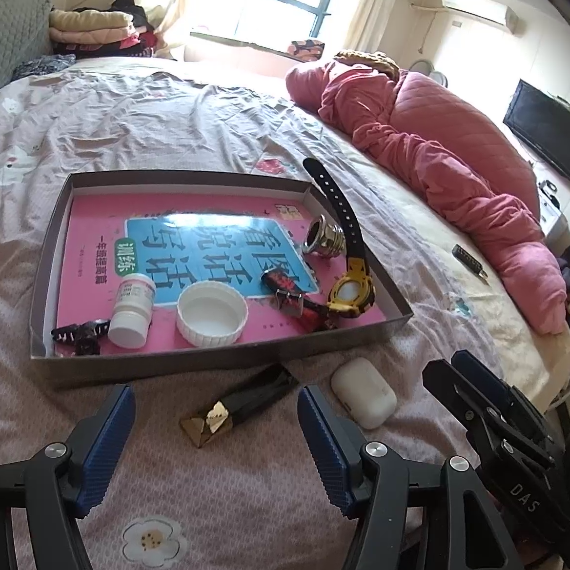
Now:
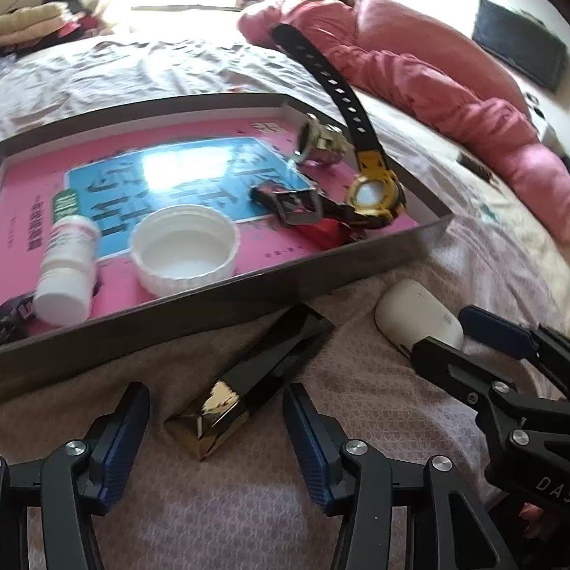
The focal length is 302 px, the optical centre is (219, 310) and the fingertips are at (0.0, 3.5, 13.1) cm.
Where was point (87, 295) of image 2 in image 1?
[145, 332]
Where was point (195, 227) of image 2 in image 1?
[220, 298]
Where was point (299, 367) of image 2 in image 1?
[269, 403]
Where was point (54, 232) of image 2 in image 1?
[126, 282]
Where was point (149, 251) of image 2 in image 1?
[187, 308]
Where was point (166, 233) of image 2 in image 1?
[200, 297]
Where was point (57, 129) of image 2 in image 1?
[121, 176]
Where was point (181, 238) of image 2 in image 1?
[209, 303]
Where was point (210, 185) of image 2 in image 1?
[235, 262]
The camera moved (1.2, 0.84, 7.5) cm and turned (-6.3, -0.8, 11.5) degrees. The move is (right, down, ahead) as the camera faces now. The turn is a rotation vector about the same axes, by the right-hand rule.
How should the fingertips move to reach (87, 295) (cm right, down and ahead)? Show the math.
Same point in image 1: (145, 332)
Lens distortion: too large to triangulate
Depth by eye ≈ 11.3 cm
Right of the camera ≈ -5.3 cm
Down from the camera ≈ -0.6 cm
From the fingertips = (right, down, depth) − fingertips = (-5.3, -0.6, 11.3) − (0.0, 3.5, 13.1) = (-5.3, -4.1, -1.8) cm
Between the fingers? no
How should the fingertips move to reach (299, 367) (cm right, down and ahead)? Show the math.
Same point in image 1: (269, 403)
Lens distortion: too large to triangulate
Depth by eye ≈ 12.7 cm
Right of the camera ≈ 3.5 cm
Down from the camera ≈ 2.5 cm
From the fingertips = (right, down, depth) − fingertips = (3.5, 2.5, 12.7) − (0.0, 3.5, 13.1) = (3.5, -1.0, -0.4) cm
Between the fingers? maybe
